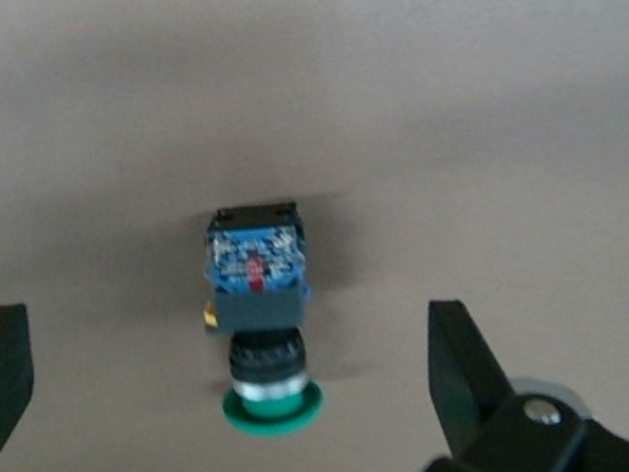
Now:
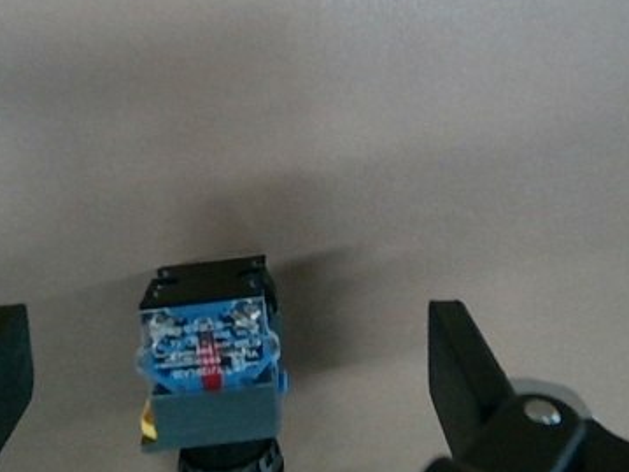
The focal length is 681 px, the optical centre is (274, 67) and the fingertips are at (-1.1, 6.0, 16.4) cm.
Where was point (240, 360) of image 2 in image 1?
[277, 271]
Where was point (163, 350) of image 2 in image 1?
[223, 261]
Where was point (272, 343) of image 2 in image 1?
[299, 260]
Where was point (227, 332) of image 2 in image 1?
[268, 251]
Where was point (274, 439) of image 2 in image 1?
[297, 329]
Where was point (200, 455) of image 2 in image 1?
[246, 337]
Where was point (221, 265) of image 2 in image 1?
[262, 208]
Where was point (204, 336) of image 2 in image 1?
[251, 252]
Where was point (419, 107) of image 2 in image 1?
[429, 81]
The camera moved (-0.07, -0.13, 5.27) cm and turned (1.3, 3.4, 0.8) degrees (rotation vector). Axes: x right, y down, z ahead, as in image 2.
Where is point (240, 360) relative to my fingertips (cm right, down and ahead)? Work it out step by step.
Match in image 1: (277, 271)
Lens distortion: small
With the camera's turn undone = (277, 271) rotated by (-1.3, -3.4, -0.8) degrees = (239, 288)
Disparity in y = 288 - 360 = -72 px
Pixels from centre = 288 - 67 = 221 px
Depth = (focal length * move down - pixels from centre * move ahead) / disparity = (681 * (-0.13) - 221 * 5.27) / (-72) = (-88.53 - 1164.67) / (-72) = -1253.2 / (-72) = 17.4 cm
Right of the camera = (x - centre x) * depth / focal length = (240 - 274) * 17.4 / 681 = -0.9 cm
Down from the camera = (y - centre y) * depth / focal length = (360 - 67) * 17.4 / 681 = 7.5 cm
From the fingertips = (right, down, depth) - fingertips = (-0.9, 7.5, 17.4) - (-1.1, 6.0, 16.4) = (0.2, 1.5, 1.0) cm
If I closed now, would that point be between the fingertips? maybe
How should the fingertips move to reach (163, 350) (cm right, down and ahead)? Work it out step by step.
Match in image 1: (223, 261)
Lens distortion: small
With the camera's turn undone = (223, 261) rotated by (-1.3, -3.4, -0.8) degrees = (185, 280)
Disparity in y = 280 - 350 = -70 px
Pixels from centre = 280 - 67 = 213 px
Depth = (focal length * move down - pixels from centre * move ahead) / disparity = (681 * (-0.13) - 213 * 5.27) / (-70) = (-88.53 - 1122.51) / (-70) = -1211.04 / (-70) = 17.3 cm
Right of the camera = (x - centre x) * depth / focal length = (163 - 274) * 17.3 / 681 = -2.8 cm
Down from the camera = (y - centre y) * depth / focal length = (350 - 67) * 17.3 / 681 = 7.2 cm
From the fingertips = (right, down, depth) - fingertips = (-2.8, 7.2, 17.3) - (-1.1, 6.0, 16.4) = (-1.7, 1.2, 0.9) cm
If I closed now, would that point be between the fingertips? maybe
